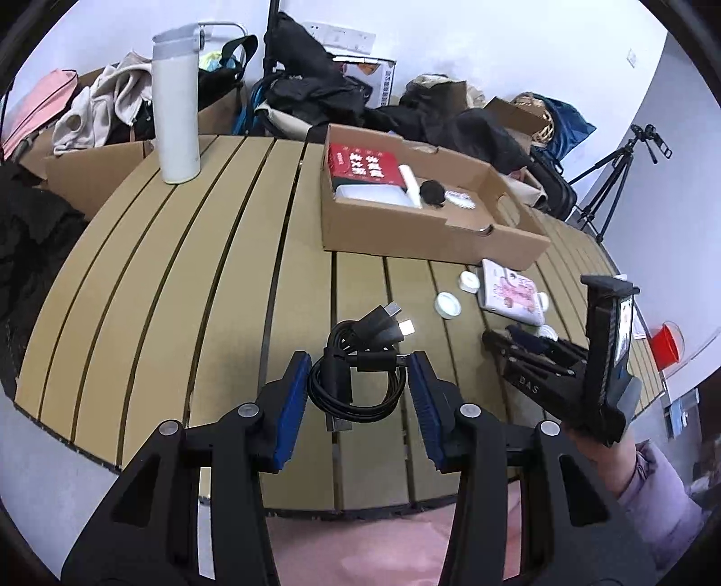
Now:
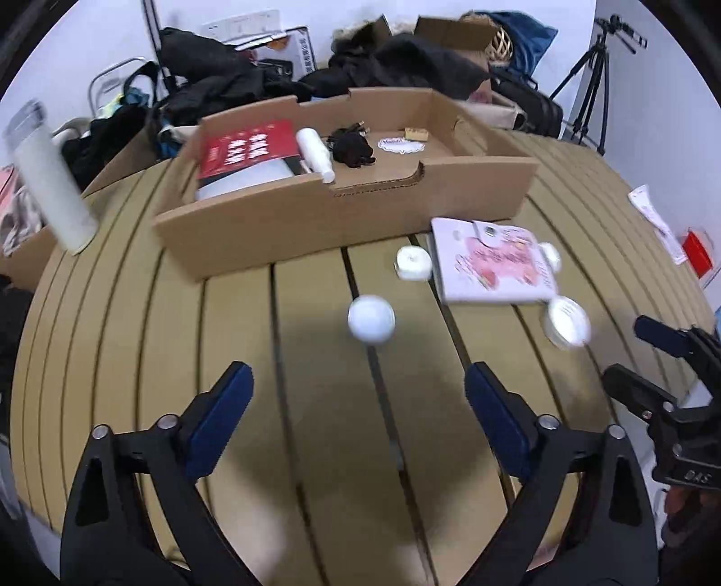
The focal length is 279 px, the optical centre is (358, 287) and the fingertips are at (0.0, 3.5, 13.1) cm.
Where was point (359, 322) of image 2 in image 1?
[443, 306]
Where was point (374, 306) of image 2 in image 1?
[451, 299]
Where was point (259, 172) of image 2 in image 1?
[385, 192]
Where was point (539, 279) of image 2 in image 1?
[535, 311]
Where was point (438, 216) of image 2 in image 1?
[486, 258]
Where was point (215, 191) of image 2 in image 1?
[354, 193]
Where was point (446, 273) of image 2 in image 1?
[488, 293]
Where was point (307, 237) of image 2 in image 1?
[412, 247]
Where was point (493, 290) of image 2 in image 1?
[510, 309]
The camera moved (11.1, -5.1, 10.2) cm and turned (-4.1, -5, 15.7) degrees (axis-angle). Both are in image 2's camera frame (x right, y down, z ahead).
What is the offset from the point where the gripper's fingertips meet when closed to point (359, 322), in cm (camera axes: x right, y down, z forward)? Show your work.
Match in image 1: (443, 306)
Lens distortion: small
With the camera's turn undone = (443, 306) rotated by (4.1, 5, -15.7) degrees = (469, 259)
Parallax in x = 469 − 359 = 110 px
Pixels from centre = 469 − 358 = 111 px
Depth = (focal length × move right − pixels from centre × move ahead) / parallax = (279 × 11.1 − 111 × 10.2) / 110 = (3096.9 − 1132.2) / 110 = 1964.7 / 110 = 17.9 cm
Right of the camera = (x − centre x) × depth / focal length = (359 − 358) × 17.9 / 279 = 0.1 cm
Down from the camera = (y − centre y) × depth / focal length = (322 − 287) × 17.9 / 279 = 2.2 cm
From the fingertips = (right, down, depth) − fingertips = (0.1, 2.2, 17.9) − (0.0, 3.5, 13.1) = (0.1, -1.3, 4.8) cm
Would closing now pinch that exact spot? no
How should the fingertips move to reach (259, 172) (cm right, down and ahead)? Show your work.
Match in image 1: (385, 192)
Lens distortion: too large to triangulate
Depth ≈ 21.3 cm
Right of the camera ≈ -8.4 cm
Down from the camera ≈ -9.8 cm
From the fingertips = (right, down, depth) − fingertips = (-8.4, -9.8, 21.3) − (0.0, 3.5, 13.1) = (-8.4, -13.3, 8.2) cm
Would closing now pinch that exact spot? no
